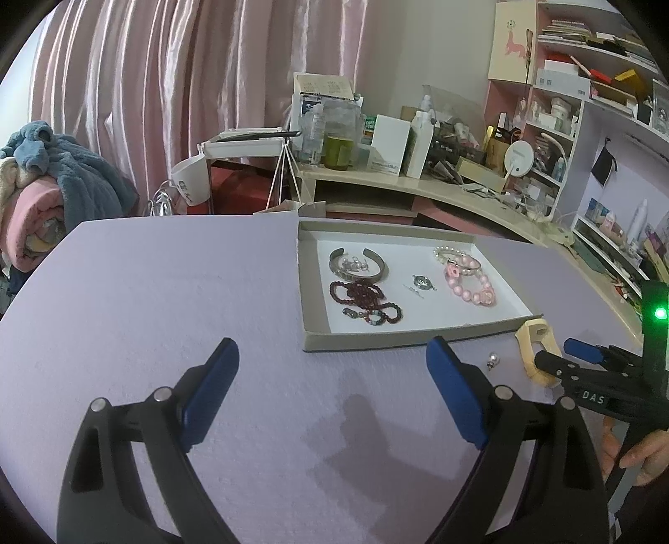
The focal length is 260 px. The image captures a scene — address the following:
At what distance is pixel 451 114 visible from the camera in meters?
0.91

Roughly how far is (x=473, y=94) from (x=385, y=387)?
1.36m

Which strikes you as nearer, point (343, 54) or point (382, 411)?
point (382, 411)

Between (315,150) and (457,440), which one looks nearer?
(457,440)

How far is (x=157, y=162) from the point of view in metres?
0.78

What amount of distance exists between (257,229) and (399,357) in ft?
0.86

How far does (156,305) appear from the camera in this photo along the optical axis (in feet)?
0.71

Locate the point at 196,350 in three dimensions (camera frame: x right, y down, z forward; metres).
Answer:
(-0.117, 0.066, 0.190)

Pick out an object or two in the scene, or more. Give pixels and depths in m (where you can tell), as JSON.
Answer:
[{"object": "tray", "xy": [376, 340], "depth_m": 0.208}, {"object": "watch", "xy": [533, 347]}, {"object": "earring", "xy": [494, 361], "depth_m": 0.212}]

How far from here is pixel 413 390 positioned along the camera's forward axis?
189 millimetres

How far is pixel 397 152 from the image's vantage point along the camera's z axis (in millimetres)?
731

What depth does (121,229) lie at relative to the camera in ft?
1.05

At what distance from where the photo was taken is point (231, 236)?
33.8 cm

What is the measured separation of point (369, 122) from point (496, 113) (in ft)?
2.81

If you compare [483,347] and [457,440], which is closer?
[457,440]

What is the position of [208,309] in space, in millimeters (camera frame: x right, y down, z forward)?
(-122, 35, 228)

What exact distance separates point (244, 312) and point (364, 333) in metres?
0.12

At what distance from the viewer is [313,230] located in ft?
1.13
